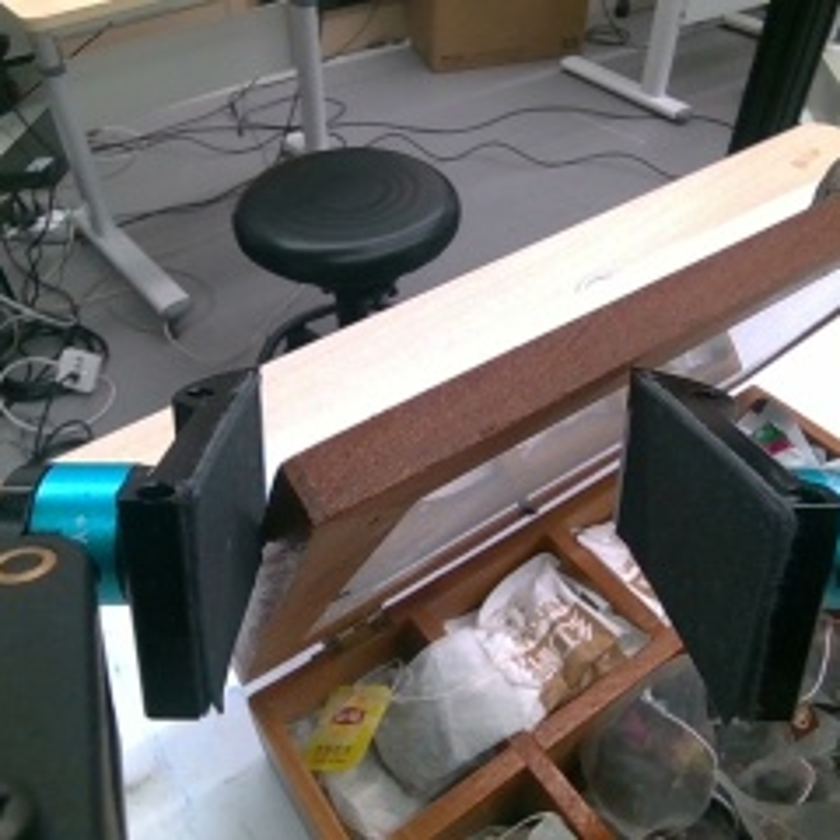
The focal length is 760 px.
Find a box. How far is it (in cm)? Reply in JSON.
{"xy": [453, 40], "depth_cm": 245.0}
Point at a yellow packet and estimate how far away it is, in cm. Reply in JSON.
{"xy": [355, 708], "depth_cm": 25.2}
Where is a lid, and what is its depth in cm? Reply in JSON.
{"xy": [407, 460], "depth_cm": 10.3}
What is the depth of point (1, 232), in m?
1.81
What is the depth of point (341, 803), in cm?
23.9
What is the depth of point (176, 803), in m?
0.28
